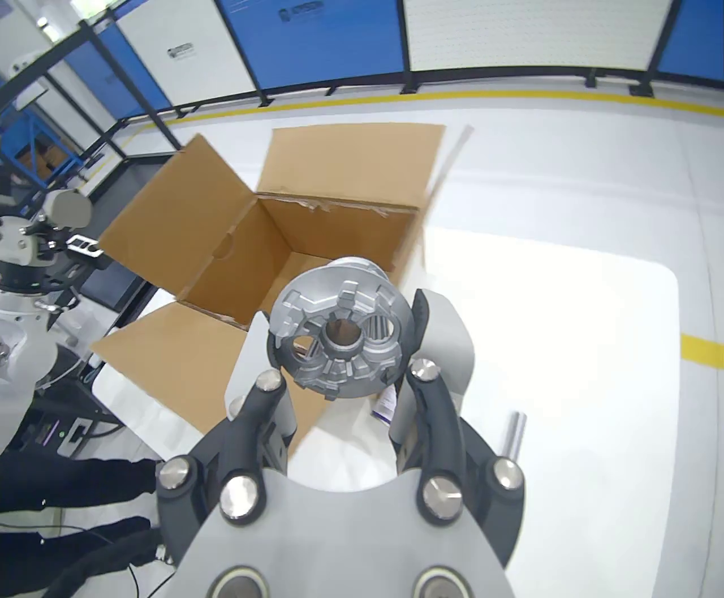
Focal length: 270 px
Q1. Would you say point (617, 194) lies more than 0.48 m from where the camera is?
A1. yes

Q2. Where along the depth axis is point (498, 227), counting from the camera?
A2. 1.23 m

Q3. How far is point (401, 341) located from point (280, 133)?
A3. 0.50 m

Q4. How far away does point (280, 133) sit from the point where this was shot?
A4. 0.47 m

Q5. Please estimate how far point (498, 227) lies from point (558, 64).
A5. 1.41 m

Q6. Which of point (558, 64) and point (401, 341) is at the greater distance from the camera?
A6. point (558, 64)

